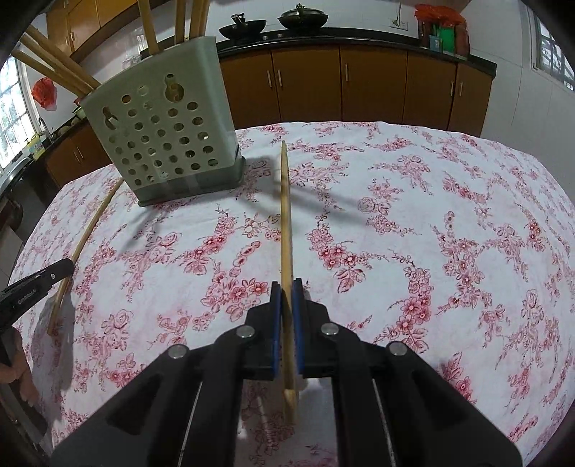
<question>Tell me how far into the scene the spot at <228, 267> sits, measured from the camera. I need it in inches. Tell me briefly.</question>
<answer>The estimated depth of the spot at <228, 267> from the camera is 5.8 in.</answer>
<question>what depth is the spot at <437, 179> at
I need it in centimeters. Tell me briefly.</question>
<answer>The spot at <437, 179> is at a depth of 18.8 cm.</answer>
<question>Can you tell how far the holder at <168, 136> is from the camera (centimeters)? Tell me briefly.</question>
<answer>From where the picture was taken, the holder at <168, 136> is about 15.5 cm away.</answer>
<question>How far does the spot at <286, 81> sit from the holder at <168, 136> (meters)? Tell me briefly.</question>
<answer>The estimated distance from the spot at <286, 81> to the holder at <168, 136> is 1.174 m.</answer>
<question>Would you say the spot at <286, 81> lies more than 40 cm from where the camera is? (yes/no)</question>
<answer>Yes</answer>
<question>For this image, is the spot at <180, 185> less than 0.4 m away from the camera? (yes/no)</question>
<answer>Yes</answer>
